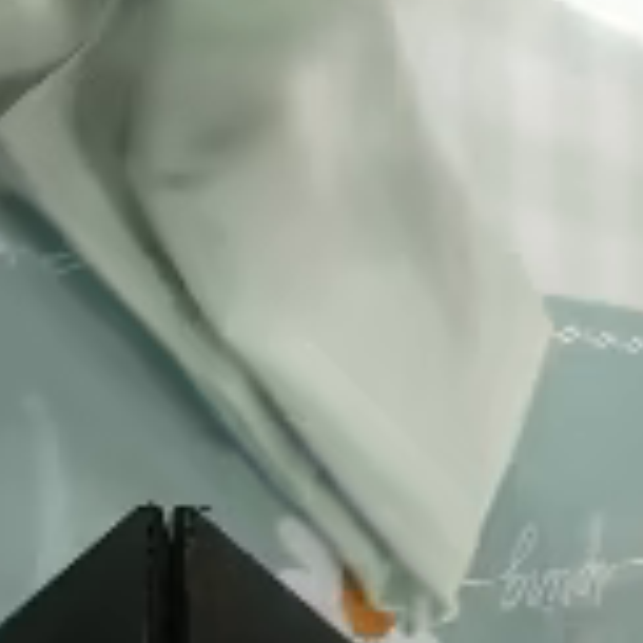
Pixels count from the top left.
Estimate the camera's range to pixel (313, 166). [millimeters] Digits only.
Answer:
492
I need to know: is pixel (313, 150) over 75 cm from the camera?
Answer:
No
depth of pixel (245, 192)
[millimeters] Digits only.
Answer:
461
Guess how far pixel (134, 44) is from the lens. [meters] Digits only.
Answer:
0.425
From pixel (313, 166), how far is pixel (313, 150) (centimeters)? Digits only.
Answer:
0.6
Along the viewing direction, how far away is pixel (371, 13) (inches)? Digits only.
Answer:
20.8
